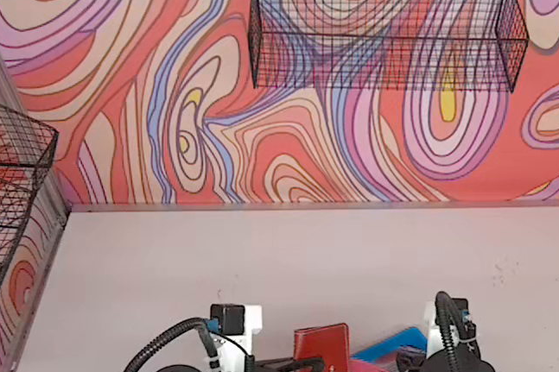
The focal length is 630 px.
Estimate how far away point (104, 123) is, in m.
1.133
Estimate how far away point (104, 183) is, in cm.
123.7
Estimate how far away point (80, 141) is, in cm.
116.4
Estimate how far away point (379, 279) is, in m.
1.126
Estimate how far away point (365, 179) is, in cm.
125.1
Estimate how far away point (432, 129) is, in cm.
116.8
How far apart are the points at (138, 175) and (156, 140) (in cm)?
9.6
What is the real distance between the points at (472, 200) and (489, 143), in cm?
13.4
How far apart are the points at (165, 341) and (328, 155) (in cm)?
74.4
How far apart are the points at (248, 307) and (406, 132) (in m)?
0.631
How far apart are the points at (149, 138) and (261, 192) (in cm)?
23.3
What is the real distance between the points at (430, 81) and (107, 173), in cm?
63.4
